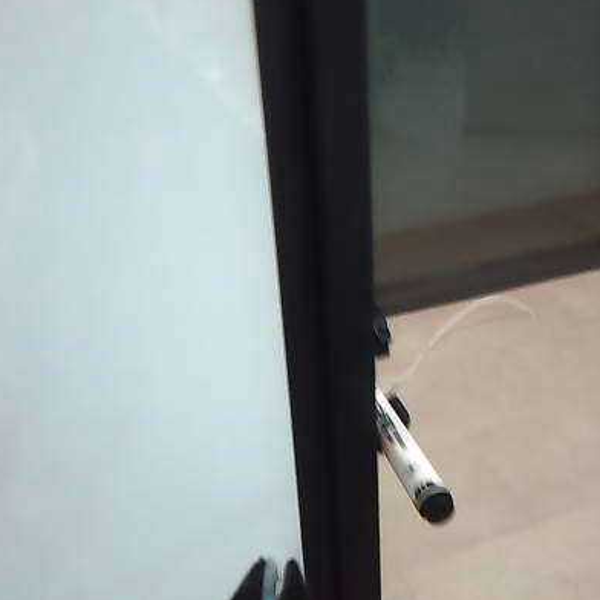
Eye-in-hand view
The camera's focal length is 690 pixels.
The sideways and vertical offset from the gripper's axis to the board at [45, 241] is 99 mm left and 30 mm down.
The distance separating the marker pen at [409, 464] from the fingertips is 212 mm.
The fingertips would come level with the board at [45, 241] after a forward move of 157 mm.
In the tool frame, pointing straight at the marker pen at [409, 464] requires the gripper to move down.
